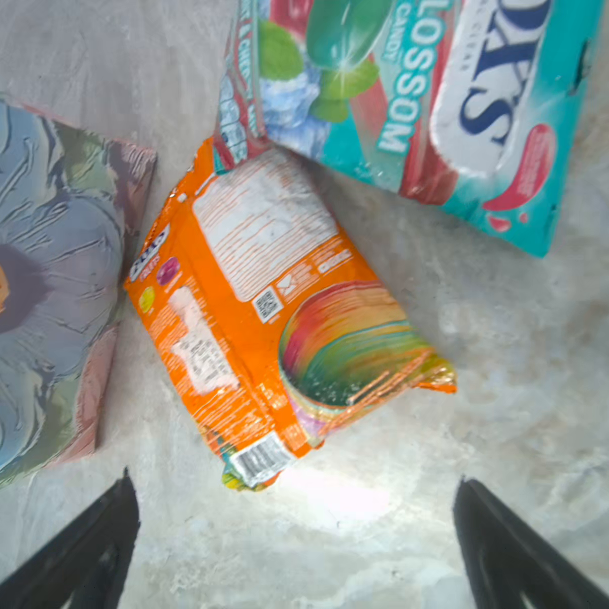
1. With 1 inch more along my pointing direction, would I still be short of the packet near <288, 343>?
yes
